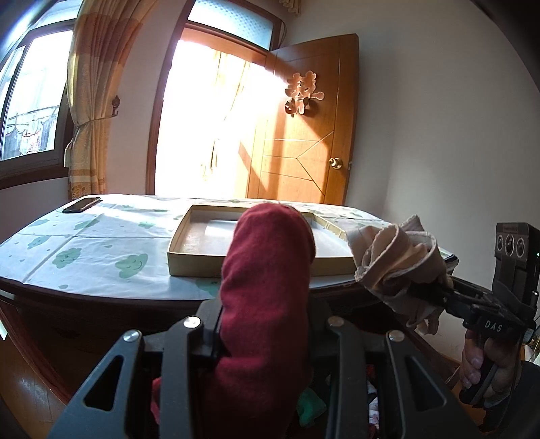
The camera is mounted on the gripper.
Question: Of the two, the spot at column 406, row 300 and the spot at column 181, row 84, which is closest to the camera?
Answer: The spot at column 406, row 300

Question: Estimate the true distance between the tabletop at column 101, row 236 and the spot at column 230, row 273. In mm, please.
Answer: Approximately 338mm

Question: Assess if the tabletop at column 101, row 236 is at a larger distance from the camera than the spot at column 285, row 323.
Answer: Yes

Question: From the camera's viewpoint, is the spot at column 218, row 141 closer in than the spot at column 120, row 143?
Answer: No

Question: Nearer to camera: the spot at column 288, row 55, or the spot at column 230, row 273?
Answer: The spot at column 230, row 273

